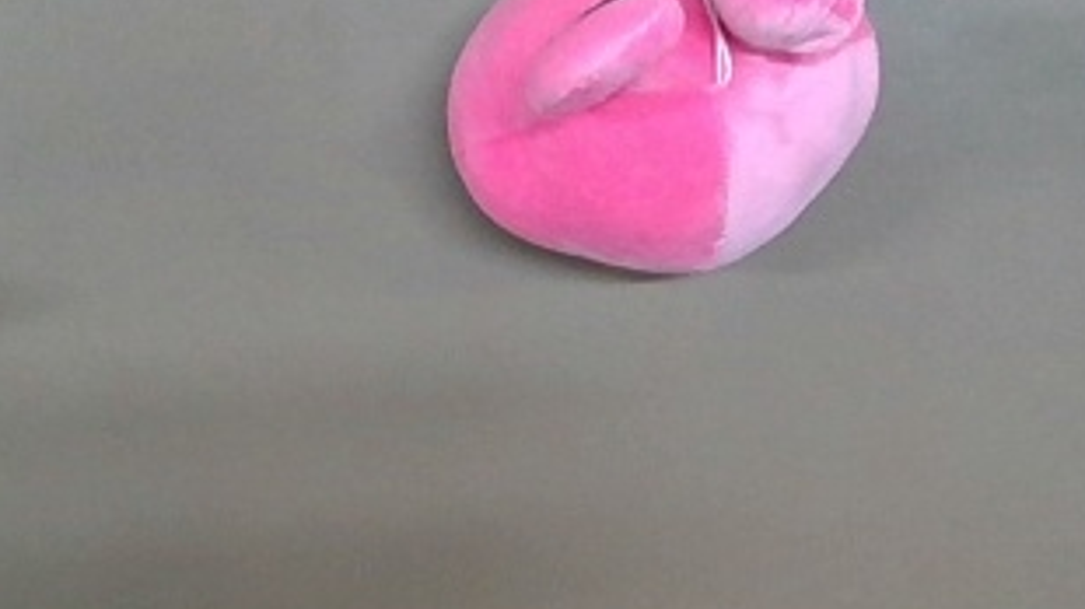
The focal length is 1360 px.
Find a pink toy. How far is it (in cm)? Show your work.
Pixel: (663, 92)
Opposite edges: (449, 96), (873, 96)
Size in the image = 873 − 449 = 424 px
Physical size ≈ 18.8 cm
Depth = focal length × physical size ÷ size in the image = 1360 × 18.8 ÷ 424 = 60.3 cm
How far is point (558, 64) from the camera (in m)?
0.55
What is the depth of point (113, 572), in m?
0.69
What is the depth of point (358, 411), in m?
0.69
